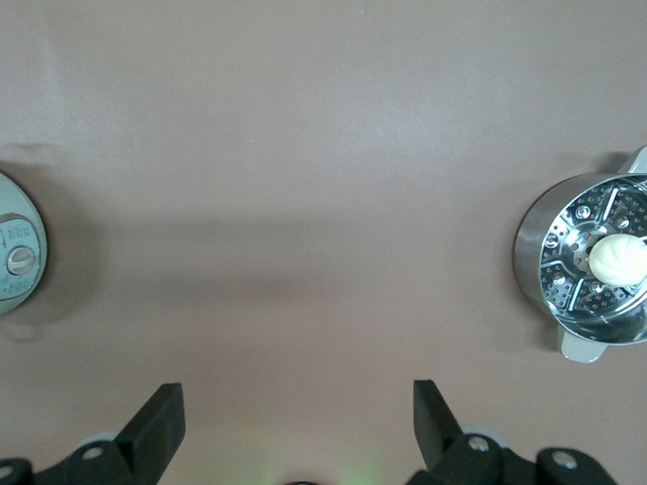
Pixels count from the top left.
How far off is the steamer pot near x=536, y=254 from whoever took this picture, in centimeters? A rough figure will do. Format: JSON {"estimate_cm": 53}
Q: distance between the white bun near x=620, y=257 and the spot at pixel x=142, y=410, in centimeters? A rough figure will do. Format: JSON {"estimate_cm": 61}
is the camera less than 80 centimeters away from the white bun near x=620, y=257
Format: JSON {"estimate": true}
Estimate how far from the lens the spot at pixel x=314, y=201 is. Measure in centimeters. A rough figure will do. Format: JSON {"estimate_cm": 59}
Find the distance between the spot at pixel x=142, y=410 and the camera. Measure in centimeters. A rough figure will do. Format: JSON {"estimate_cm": 13}
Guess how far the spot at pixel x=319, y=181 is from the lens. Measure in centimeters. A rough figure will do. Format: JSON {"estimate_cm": 59}
